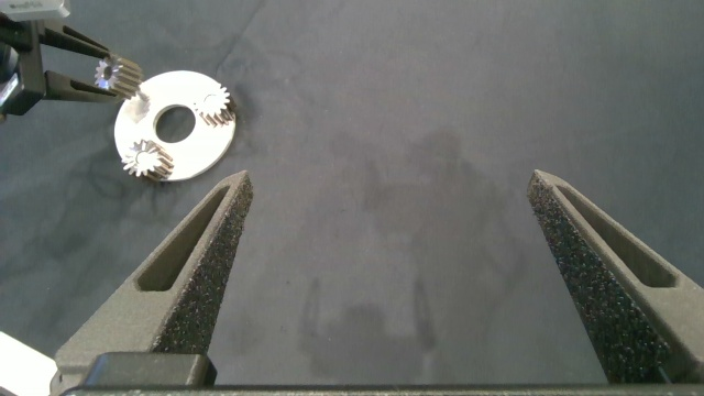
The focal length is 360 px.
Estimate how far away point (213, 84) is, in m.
0.425
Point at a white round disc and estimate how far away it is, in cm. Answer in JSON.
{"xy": [177, 88], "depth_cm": 42.9}
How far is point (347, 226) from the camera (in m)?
0.387
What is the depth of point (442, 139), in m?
0.413
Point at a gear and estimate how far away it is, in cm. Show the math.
Location: (147, 161)
Endpoints: (139, 176), (160, 146)
Size in the image = √((160 - 139)² + (176 - 146)²) = 37 px
Physical size ≈ 4.0 cm
Depth = focal length · physical size / size in the image = 360 · 4.0 / 37 = 38.9 cm
